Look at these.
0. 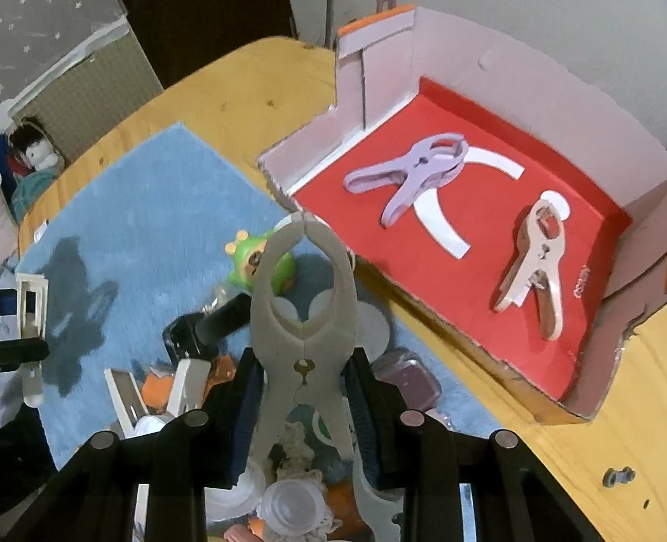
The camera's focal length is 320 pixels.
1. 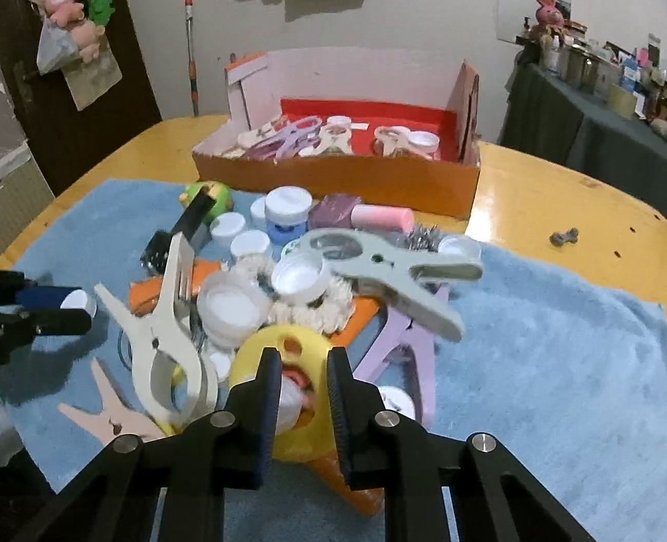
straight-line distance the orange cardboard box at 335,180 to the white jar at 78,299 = 22.3cm
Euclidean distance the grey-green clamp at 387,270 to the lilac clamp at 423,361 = 5.3cm
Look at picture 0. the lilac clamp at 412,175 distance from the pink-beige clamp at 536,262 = 11.0cm
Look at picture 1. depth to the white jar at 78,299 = 16.8cm
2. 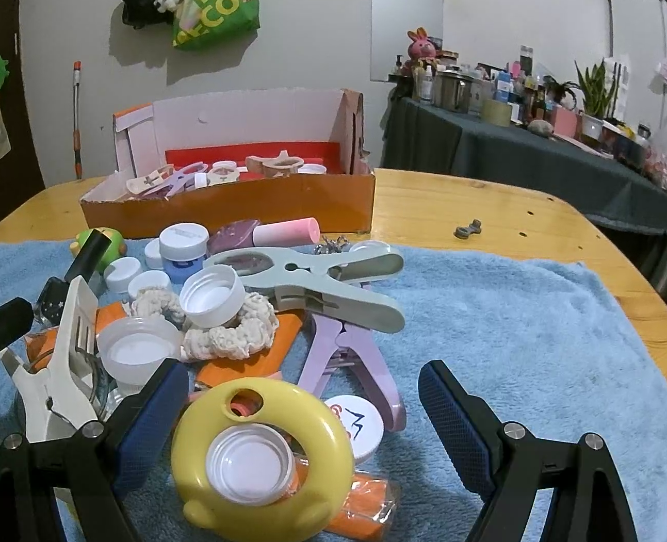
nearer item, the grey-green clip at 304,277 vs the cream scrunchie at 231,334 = The cream scrunchie
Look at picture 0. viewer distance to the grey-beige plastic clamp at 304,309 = 21.0cm
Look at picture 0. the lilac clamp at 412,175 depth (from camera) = 22.6cm
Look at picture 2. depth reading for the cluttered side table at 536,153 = 60.8cm
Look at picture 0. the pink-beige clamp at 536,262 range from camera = 18.7cm
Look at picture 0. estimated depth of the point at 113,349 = 20.6cm
